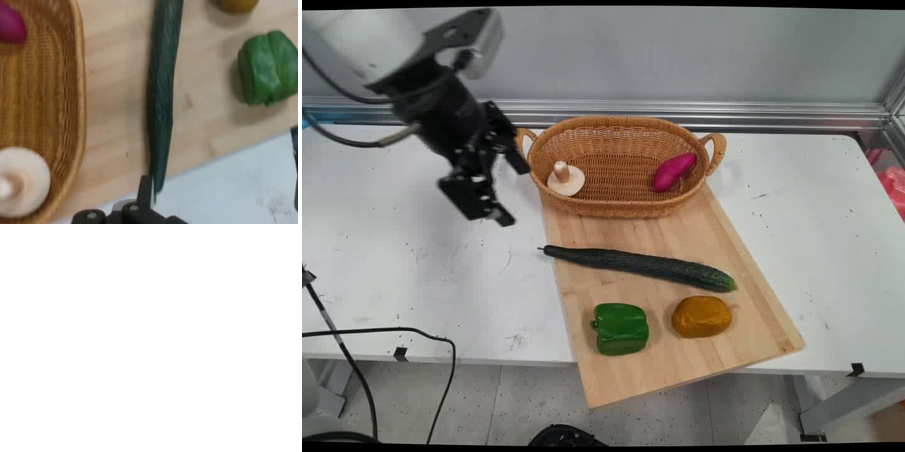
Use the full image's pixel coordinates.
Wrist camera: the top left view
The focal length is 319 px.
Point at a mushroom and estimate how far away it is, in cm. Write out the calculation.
Position in the image: (20, 182)
Edges: (25, 148), (25, 216)
Span in pixels = 216 - 148 = 68 px
Physical span: about 7.6 cm
Distance from the camera = focal length * physical span / span in pixels = 319 * 7.6 / 68 = 35.7 cm
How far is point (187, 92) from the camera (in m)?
0.425
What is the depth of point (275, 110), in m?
0.418
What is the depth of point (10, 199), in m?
0.345
